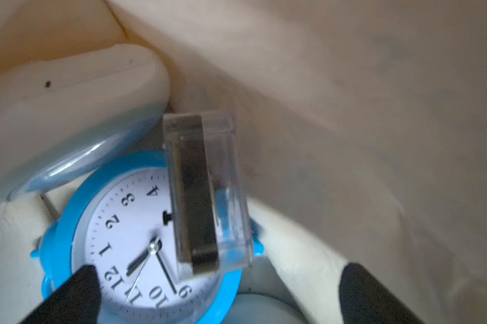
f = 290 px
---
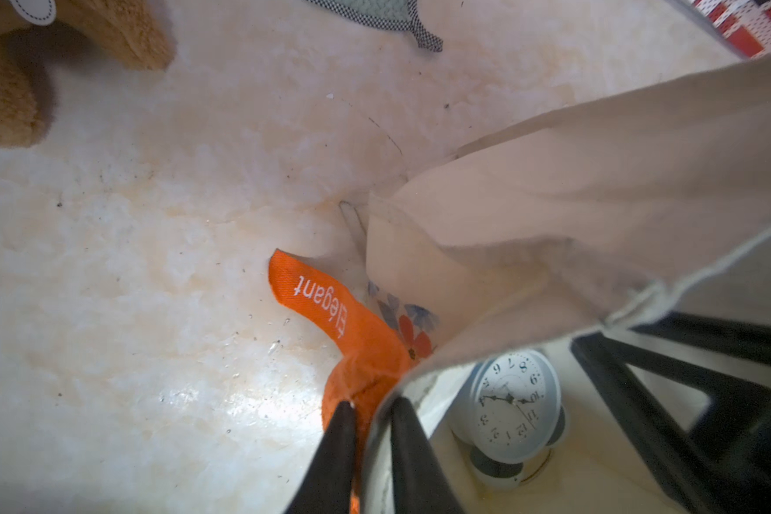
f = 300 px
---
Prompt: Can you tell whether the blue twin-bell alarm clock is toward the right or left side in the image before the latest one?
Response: Left.

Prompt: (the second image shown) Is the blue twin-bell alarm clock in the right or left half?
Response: Right.

